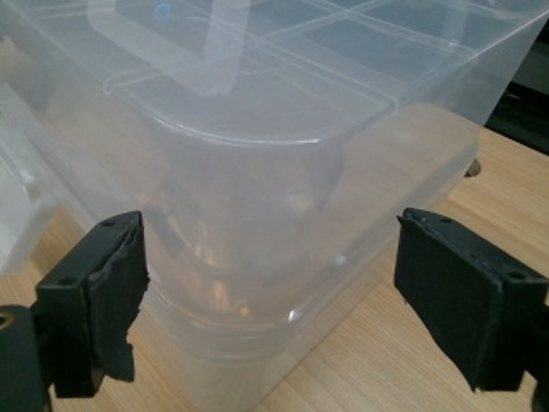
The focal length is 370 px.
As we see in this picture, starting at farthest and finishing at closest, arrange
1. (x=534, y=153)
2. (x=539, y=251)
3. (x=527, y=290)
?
(x=534, y=153) > (x=539, y=251) > (x=527, y=290)

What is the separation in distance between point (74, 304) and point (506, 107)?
2125 mm

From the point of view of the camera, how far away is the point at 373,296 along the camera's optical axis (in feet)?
0.849

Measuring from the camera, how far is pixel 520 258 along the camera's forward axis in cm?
30.1

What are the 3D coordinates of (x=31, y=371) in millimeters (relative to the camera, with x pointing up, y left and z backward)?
(-23, 33, -48)

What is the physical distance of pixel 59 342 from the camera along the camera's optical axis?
6.3 centimetres

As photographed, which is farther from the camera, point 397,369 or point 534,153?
point 534,153

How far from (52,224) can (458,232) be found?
0.270 m

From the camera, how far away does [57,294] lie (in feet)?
0.199

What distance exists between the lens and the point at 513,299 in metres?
0.070

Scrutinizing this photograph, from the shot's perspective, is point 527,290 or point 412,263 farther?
point 412,263

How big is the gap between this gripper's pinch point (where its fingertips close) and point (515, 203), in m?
0.315

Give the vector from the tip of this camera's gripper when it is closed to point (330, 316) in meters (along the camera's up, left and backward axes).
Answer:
(-0.059, -0.034, -0.110)

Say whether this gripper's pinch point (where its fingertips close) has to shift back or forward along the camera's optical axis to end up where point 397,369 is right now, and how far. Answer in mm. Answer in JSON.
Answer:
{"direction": "forward", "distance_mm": 114}

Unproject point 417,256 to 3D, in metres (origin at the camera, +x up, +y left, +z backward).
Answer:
(-0.012, -0.035, -0.094)

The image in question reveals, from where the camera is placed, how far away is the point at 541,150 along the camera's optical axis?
5.265 ft

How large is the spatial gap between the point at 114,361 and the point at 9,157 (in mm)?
159

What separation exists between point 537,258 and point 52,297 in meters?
0.342

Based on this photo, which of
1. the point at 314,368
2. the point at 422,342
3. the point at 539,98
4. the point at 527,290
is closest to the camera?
the point at 527,290

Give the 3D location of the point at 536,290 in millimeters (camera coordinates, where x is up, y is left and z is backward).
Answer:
(-15, -46, -70)

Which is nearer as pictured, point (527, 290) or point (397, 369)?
point (527, 290)

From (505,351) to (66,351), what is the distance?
80mm

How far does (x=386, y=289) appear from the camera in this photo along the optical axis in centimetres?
26.5

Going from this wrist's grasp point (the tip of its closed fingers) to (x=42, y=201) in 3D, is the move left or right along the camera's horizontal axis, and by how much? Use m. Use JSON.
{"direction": "left", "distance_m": 0.115}

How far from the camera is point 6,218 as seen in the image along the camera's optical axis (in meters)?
0.189

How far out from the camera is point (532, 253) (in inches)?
12.07
